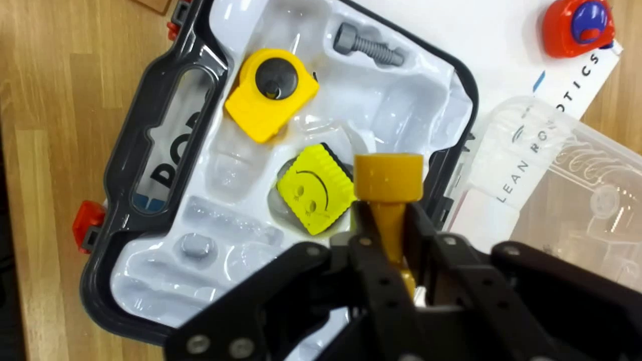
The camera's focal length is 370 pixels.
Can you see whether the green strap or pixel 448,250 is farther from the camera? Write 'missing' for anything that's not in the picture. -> missing
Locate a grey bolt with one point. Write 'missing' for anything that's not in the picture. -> 368,44
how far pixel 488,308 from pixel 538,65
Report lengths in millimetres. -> 369 mm
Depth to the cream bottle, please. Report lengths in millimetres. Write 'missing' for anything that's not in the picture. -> missing
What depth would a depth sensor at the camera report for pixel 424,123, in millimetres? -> 314 mm
